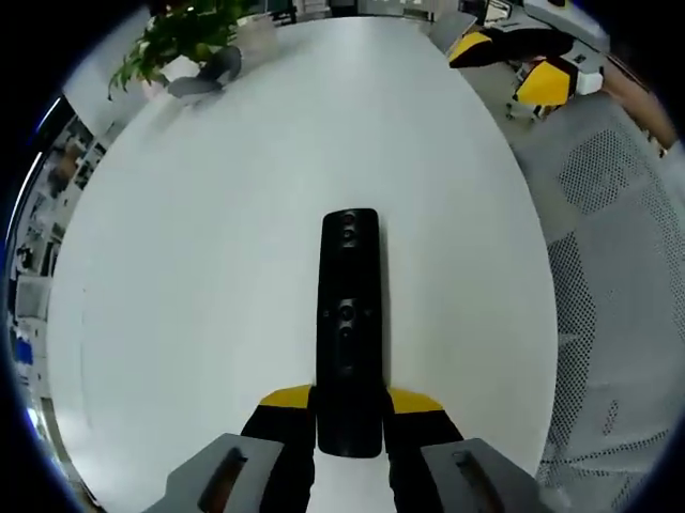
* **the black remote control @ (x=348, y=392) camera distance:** 10 cm
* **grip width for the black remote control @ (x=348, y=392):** 3 cm
